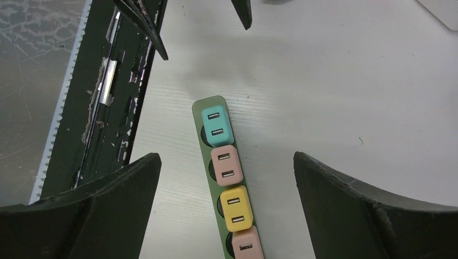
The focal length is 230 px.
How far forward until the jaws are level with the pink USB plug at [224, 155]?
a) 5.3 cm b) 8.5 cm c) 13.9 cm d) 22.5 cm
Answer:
a
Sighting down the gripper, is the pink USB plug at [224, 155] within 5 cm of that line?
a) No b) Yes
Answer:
a
